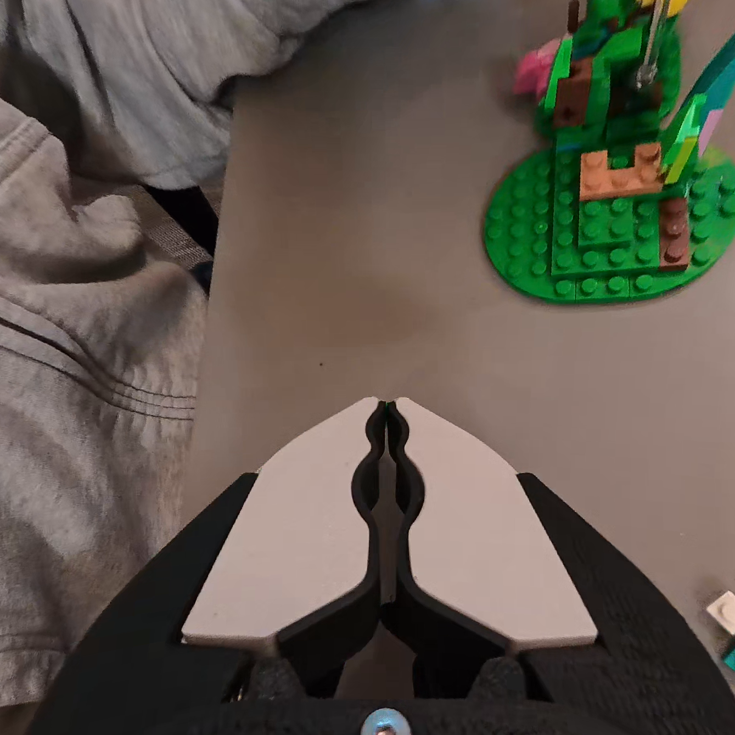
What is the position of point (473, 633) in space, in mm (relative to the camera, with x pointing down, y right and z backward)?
(39, 16, -59)

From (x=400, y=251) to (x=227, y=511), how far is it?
0.133 m

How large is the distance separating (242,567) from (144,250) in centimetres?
26.7

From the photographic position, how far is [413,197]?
0.636ft

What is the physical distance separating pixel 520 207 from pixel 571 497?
0.344 feet

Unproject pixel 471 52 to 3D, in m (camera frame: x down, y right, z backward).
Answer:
(-0.132, 0.046, -0.209)

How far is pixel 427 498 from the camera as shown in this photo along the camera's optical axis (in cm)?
8.6

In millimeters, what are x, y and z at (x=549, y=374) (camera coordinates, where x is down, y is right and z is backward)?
(3, 62, -147)

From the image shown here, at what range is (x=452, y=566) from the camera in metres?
0.070

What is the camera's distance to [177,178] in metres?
0.329

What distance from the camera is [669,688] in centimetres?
5.0

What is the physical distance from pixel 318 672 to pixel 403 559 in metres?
0.022

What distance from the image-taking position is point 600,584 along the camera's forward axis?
0.215ft

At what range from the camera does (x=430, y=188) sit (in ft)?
0.631

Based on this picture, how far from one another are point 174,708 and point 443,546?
0.046 m

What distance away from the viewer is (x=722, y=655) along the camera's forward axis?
0.102m

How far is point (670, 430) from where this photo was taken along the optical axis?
0.417ft
